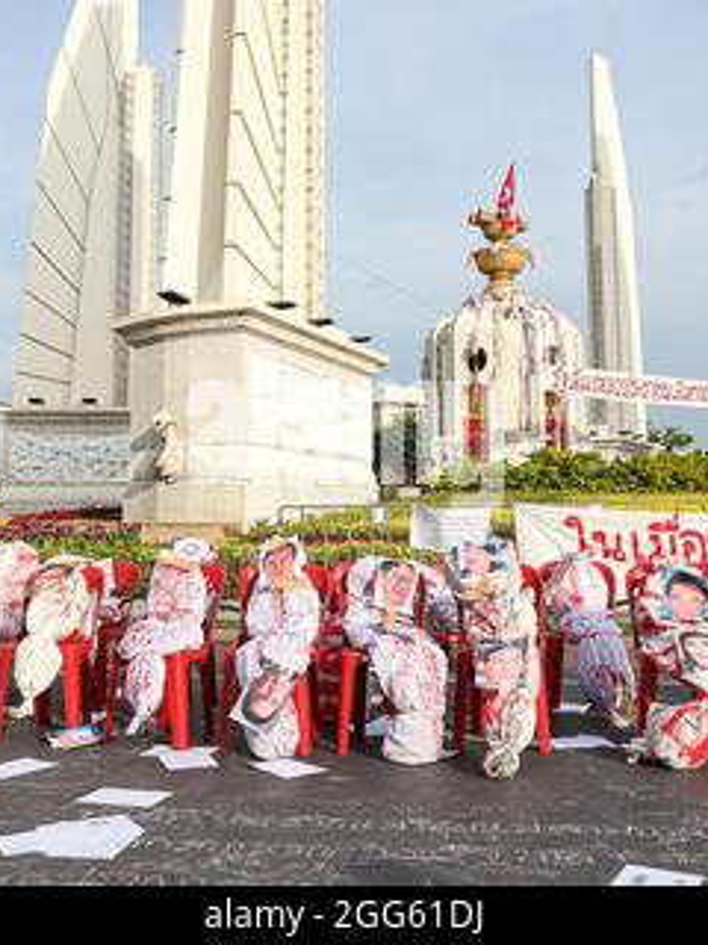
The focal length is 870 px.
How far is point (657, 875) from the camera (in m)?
3.002
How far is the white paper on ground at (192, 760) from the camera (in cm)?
479.3
